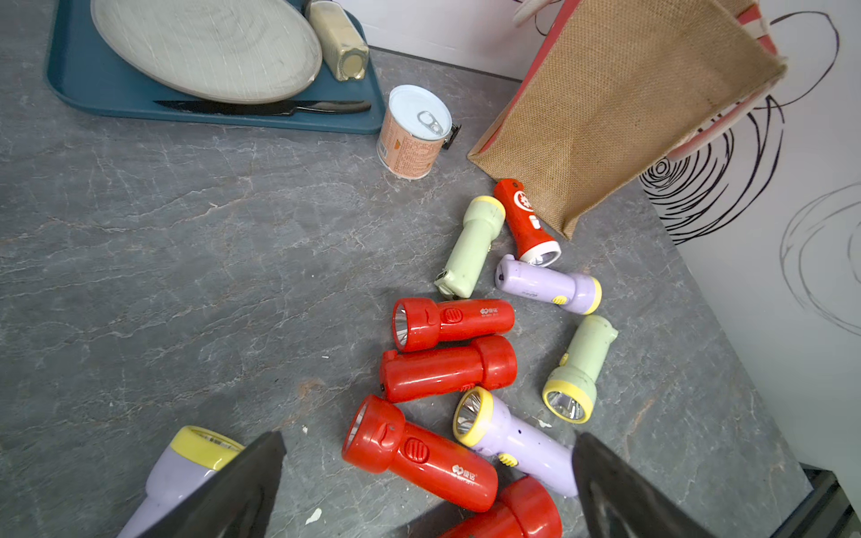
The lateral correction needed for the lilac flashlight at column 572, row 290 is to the right.
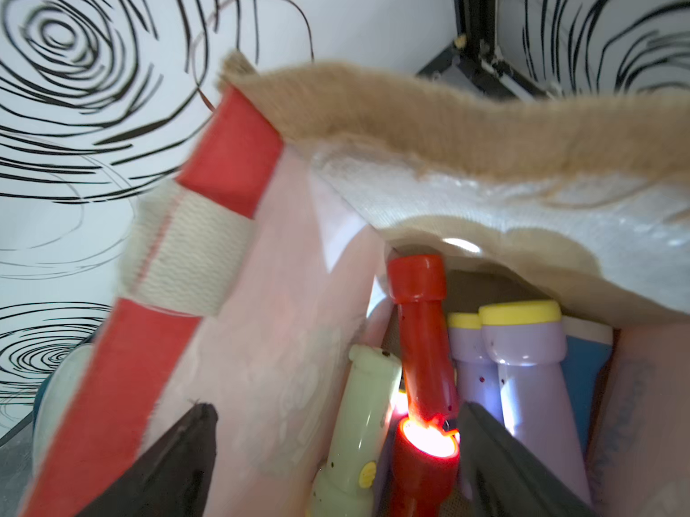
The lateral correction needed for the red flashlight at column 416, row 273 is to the right.
